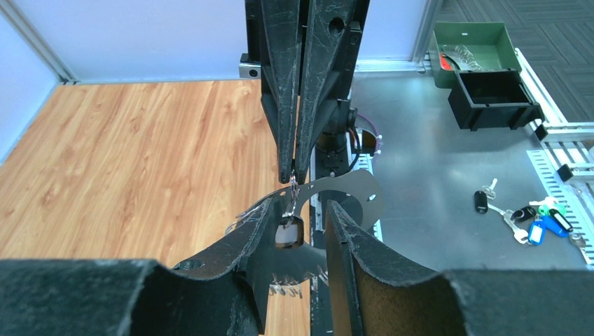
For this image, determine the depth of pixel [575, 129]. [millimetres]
Approx. 649 millimetres

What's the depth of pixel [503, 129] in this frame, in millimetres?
Approx. 682 millimetres

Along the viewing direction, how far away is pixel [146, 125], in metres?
Approx. 0.74 metres

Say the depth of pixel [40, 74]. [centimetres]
Approx. 82 centimetres

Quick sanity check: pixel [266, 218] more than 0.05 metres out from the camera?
Yep

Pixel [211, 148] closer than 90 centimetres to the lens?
Yep

